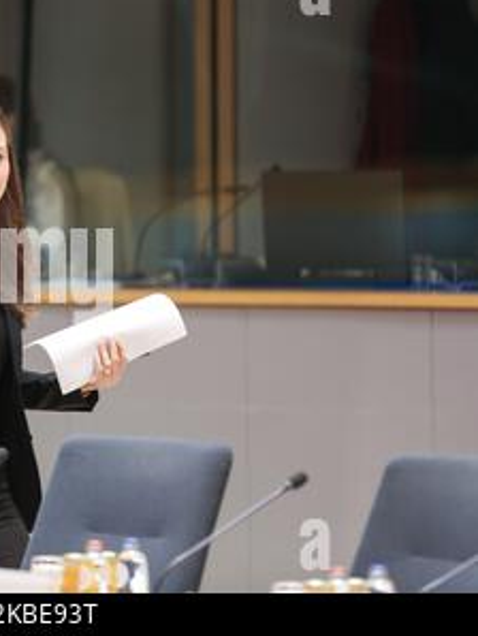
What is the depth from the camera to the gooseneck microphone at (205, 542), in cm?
699.6
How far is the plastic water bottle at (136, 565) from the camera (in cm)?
750.0
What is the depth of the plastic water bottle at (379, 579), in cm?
675.8
